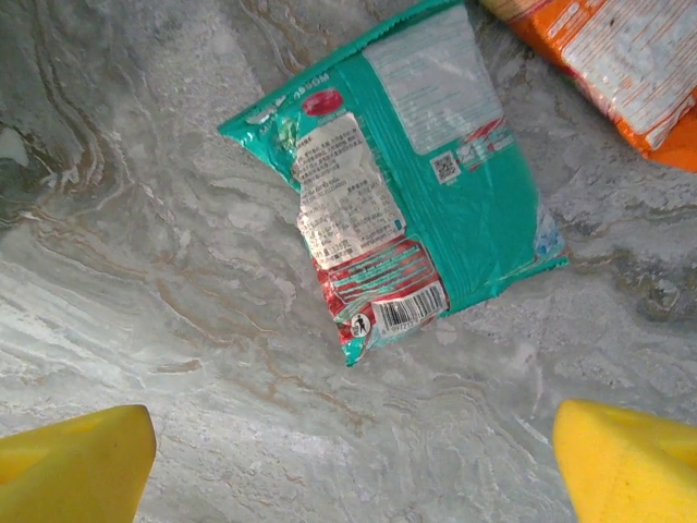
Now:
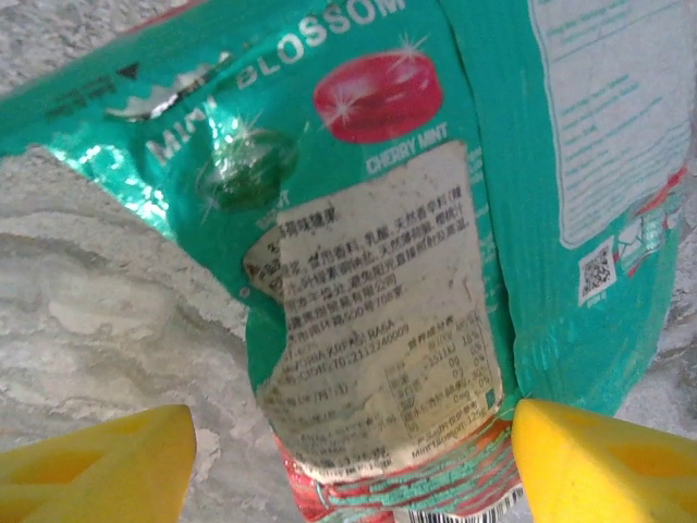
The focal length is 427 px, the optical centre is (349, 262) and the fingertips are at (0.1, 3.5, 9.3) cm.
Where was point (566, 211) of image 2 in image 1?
[412, 138]
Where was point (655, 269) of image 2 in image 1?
[493, 171]
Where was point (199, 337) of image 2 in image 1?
[285, 231]
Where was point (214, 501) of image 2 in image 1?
[293, 326]
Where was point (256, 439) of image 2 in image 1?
[313, 291]
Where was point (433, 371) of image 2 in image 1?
[363, 205]
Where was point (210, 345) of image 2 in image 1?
[289, 236]
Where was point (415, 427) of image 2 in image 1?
[359, 231]
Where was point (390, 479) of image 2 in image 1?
[357, 265]
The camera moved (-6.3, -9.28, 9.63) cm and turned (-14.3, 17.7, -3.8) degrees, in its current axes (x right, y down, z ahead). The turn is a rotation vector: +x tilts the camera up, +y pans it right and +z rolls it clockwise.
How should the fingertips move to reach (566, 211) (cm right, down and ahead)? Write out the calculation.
Same point in image 1: (412, 138)
Lens distortion: small
With the camera's turn undone = (412, 138) rotated by (14.3, -17.7, 3.8) degrees = (291, 11)
Shift in x = 291 - 566 = -275 px
Pixels from centre = 291 - 349 = -58 px
Depth = (focal length * move right - pixels from centre * move ahead) / shift = (427 * (-6.3) - (-58) * 9.63) / (-275) = (-2690.1 - (-558.54)) / (-275) = -2131.56 / (-275) = 7.8 cm
Right of the camera = (x - centre x) * depth / focal length = (566 - 349) * 7.8 / 427 = 4.0 cm
Down from the camera = (y - centre y) * depth / focal length = (211 - 262) * 7.8 / 427 = -0.9 cm
From the fingertips = (right, down, depth) - fingertips = (4.0, -0.9, 7.8) - (0.1, 3.5, 9.3) = (3.9, -4.4, -1.5) cm
Between the fingers? no
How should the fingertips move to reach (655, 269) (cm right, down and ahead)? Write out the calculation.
Same point in image 1: (493, 171)
Lens distortion: small
With the camera's turn undone = (493, 171) rotated by (14.3, -17.7, 3.8) degrees = (371, 65)
Shift in x = 371 - 655 = -284 px
Pixels from centre = 371 - 349 = 22 px
Depth = (focal length * move right - pixels from centre * move ahead) / shift = (427 * (-6.3) - 22 * 9.63) / (-284) = (-2690.1 - 211.86) / (-284) = -2901.96 / (-284) = 10.2 cm
Right of the camera = (x - centre x) * depth / focal length = (655 - 349) * 10.2 / 427 = 7.3 cm
Down from the camera = (y - centre y) * depth / focal length = (269 - 262) * 10.2 / 427 = 0.2 cm
From the fingertips = (right, down, depth) - fingertips = (7.3, 0.2, 10.2) - (0.1, 3.5, 9.3) = (7.2, -3.3, 0.9) cm
Between the fingers? no
